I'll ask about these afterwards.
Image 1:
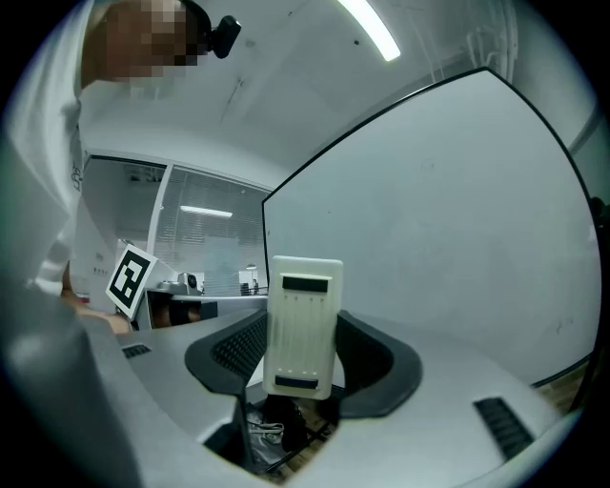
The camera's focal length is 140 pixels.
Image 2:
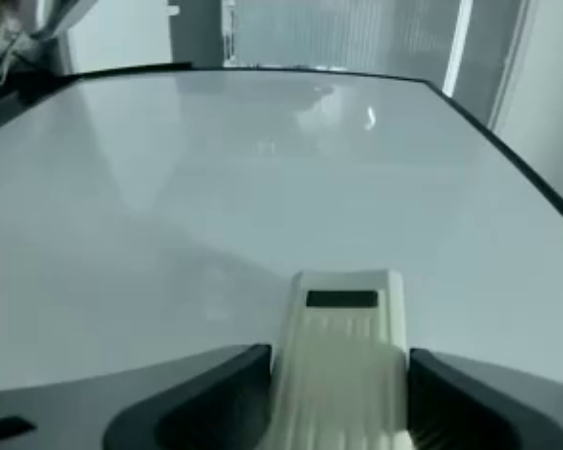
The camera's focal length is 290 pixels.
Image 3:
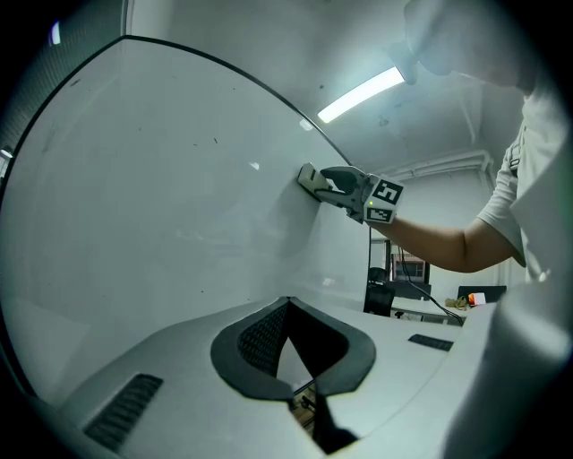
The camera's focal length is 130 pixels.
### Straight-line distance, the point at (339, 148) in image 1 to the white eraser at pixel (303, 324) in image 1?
approximately 55.9 centimeters

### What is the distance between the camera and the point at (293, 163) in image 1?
approximately 217.4 centimeters

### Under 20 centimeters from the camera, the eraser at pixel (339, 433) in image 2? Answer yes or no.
yes

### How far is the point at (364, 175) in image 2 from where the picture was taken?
approximately 25.4 centimeters

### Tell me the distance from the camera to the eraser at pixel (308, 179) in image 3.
approximately 29.9 centimeters

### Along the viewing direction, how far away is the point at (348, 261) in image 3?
approximately 47.6 centimeters

